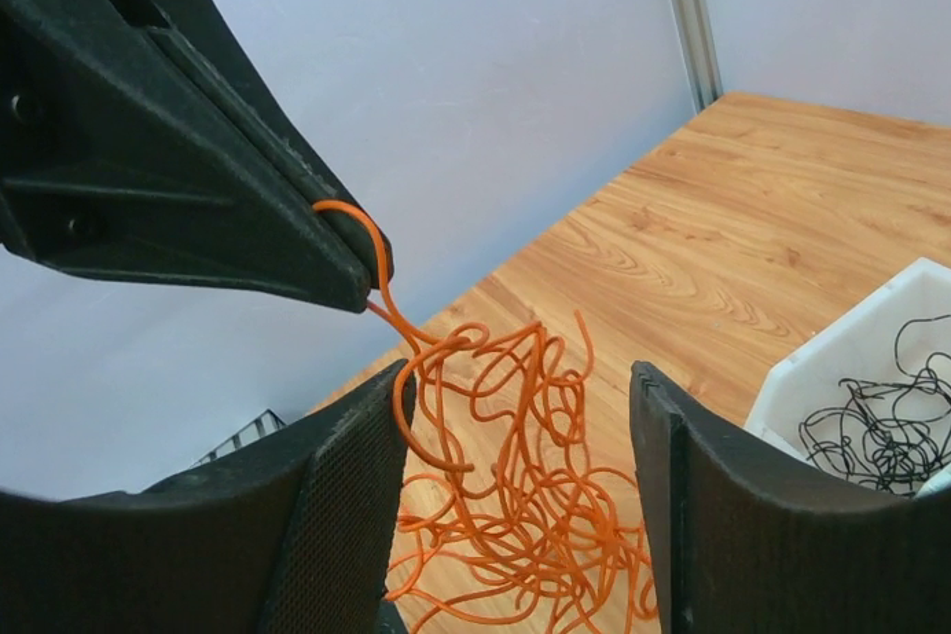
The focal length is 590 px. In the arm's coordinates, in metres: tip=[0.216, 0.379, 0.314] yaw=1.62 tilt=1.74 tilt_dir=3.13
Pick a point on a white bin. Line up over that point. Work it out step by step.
White bin: at (926, 290)
Where the gripper would land: below the image
Offset right in the image ≈ 0.202 m
Offset up in the image ≈ 0.214 m
Image right, in the arm's axes = (cos(yaw), sin(yaw)) = (cos(1.62), sin(1.62)) = (-0.049, 0.999)
Image up, in the arm's axes = (-sin(yaw), cos(yaw)) = (-0.999, -0.049)
Move = offset right × image right + offset up × image up = 0.202 × (-0.049, 0.999) + 0.214 × (-0.999, -0.049) = (-0.224, 0.191) m
Target = tip + move = (0.216, 0.379) + (-0.224, 0.191) = (-0.008, 0.570) m
Length of the move = √((-0.224)² + 0.191²) = 0.294 m
Already lined up (within 0.02 m)? 0.294 ≥ 0.02, so no
